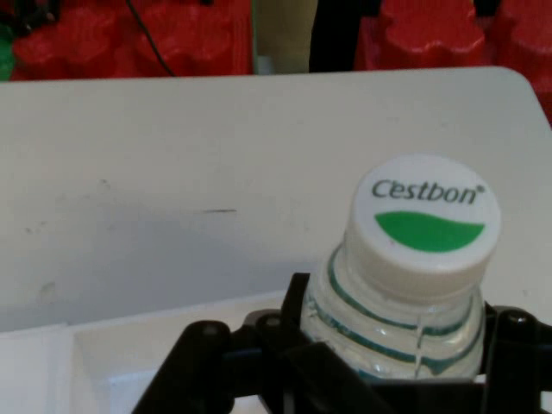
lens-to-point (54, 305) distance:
385 mm
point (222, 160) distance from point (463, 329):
351 mm
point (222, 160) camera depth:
462 mm
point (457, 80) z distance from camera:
519 mm
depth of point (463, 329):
132 mm
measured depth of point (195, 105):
501 mm
